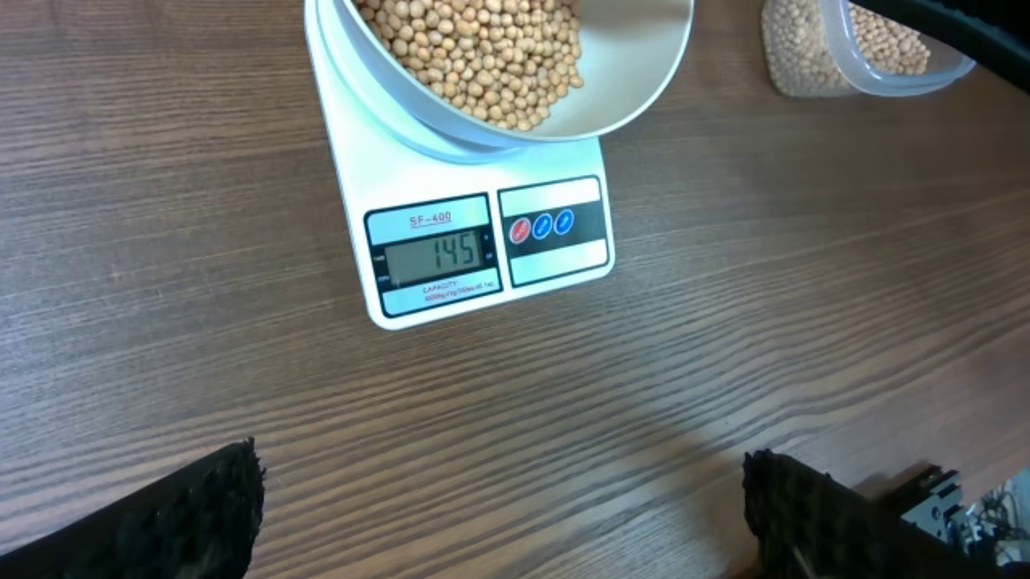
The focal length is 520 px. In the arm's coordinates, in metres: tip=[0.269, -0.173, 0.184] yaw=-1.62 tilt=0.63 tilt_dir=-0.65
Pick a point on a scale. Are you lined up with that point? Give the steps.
Scale: at (480, 219)
Where the gripper would land, going straight down: (370, 371)
Offset right in the picture ≈ 0.052 m
Offset up in the picture ≈ 0.082 m
Picture right, in the arm's axes = (cos(yaw), sin(yaw)) = (cos(-1.62), sin(-1.62)) = (-0.049, -0.999)
Picture up, in the arm's axes = (-sin(yaw), cos(yaw)) = (0.999, -0.049)
Move = offset right · picture right + offset up · picture up = 0.052 · (-0.049, -0.999) + 0.082 · (0.999, -0.049) = (0.079, -0.056) m
Goal = tip + move = (0.269, -0.173) + (0.079, -0.056) = (0.348, -0.229) m
Distance to move = √(0.079² + (-0.056)²) = 0.097 m
Lined up (within 0.02 m)? 0.097 ≥ 0.02, so no
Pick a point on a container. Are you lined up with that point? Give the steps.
Container: at (813, 37)
Where the gripper would land, going straight down: (370, 371)
Offset right in the picture ≈ 0.282 m
Offset up in the picture ≈ 0.225 m
Picture right, in the arm's axes = (cos(yaw), sin(yaw)) = (cos(-1.62), sin(-1.62)) = (-0.049, -0.999)
Picture up, in the arm's axes = (-sin(yaw), cos(yaw)) = (0.999, -0.049)
Move = offset right · picture right + offset up · picture up = 0.282 · (-0.049, -0.999) + 0.225 · (0.999, -0.049) = (0.211, -0.293) m
Goal = tip + move = (0.269, -0.173) + (0.211, -0.293) = (0.480, -0.466) m
Distance to move = √(0.211² + (-0.293)²) = 0.361 m
Lined up (within 0.02 m)? 0.361 ≥ 0.02, so no
